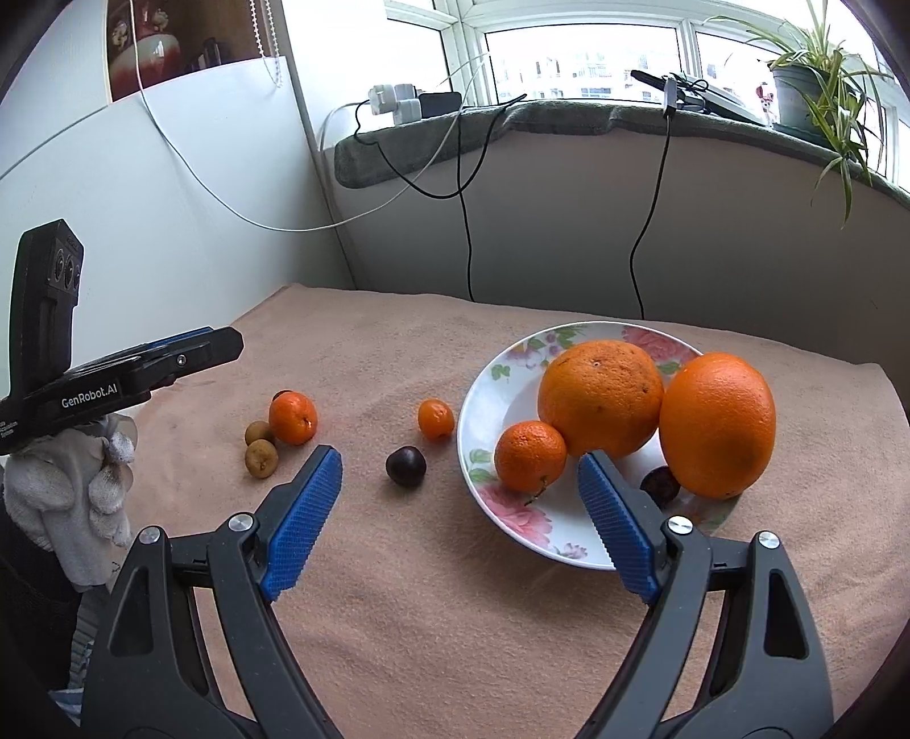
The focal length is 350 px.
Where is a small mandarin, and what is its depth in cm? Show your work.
Location: (530, 456)
Endpoints: (520, 493), (539, 421)
Size in pixels = sqrt((539 - 520)**2 + (493 - 421)**2) = 74 px
True size ~ 3.6 cm
Distance from the camera = focal length * true size / size in pixels = 350 * 3.6 / 74 = 17.0 cm
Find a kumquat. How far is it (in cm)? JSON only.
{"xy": [436, 419], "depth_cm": 22.5}
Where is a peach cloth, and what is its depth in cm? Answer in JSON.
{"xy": [455, 625], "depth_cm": 13.4}
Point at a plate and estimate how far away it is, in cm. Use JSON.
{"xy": [488, 398], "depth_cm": 22.0}
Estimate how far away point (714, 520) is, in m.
0.120
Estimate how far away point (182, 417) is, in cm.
29.9
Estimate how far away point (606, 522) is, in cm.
8.6
